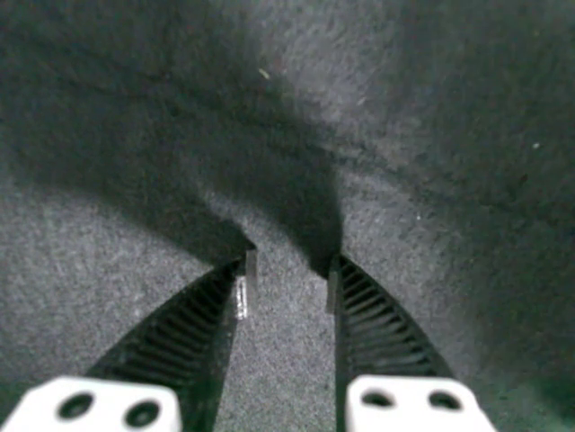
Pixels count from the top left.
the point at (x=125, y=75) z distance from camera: 10.8 cm
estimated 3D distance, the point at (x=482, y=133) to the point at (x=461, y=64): 2.2 cm
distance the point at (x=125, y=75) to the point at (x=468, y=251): 11.5 cm
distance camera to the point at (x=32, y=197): 12.4 cm
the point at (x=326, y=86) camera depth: 11.2 cm
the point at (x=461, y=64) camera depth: 10.4 cm
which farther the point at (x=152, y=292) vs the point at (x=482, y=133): the point at (x=152, y=292)
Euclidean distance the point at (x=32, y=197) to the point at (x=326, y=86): 9.4 cm
